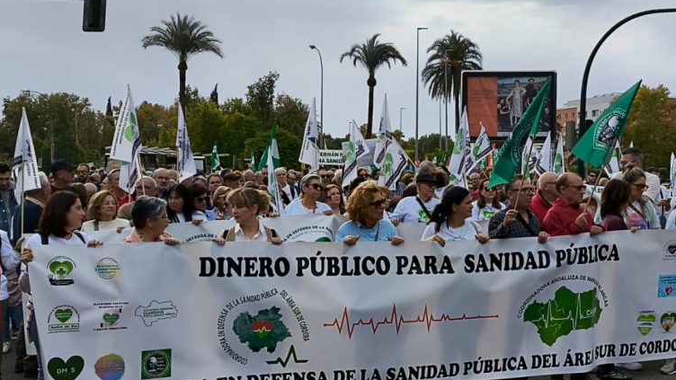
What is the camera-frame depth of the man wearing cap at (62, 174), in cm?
881.2
